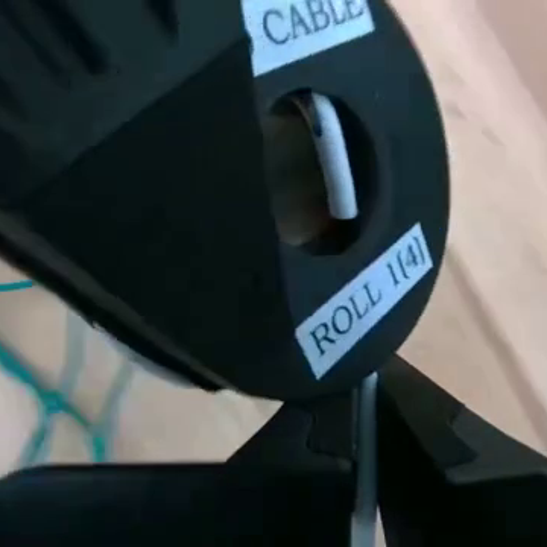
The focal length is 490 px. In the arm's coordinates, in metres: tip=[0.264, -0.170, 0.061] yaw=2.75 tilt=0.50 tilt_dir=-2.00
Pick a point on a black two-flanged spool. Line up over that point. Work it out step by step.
Black two-flanged spool: pixel (53, 119)
Spot straight below the gripper: (340, 353)
Offset right in the picture ≈ -0.031 m
Offset up in the picture ≈ 0.020 m
Picture right, in the arm's axes = (cos(yaw), sin(yaw)) = (cos(2.75), sin(2.75)) = (-0.924, 0.382)
Picture up, in the arm's axes = (-sin(yaw), cos(yaw)) = (-0.382, -0.924)
Move = offset right × picture right + offset up × picture up = -0.031 × (-0.924, 0.382) + 0.020 × (-0.382, -0.924) = (0.021, -0.030) m
Target = tip + move = (0.264, -0.170) + (0.021, -0.030) = (0.285, -0.200) m
Distance to move = √(0.021² + (-0.030)²) = 0.037 m
Lined up to begin with (within 0.02 m)? 0.037 ≥ 0.02, so no
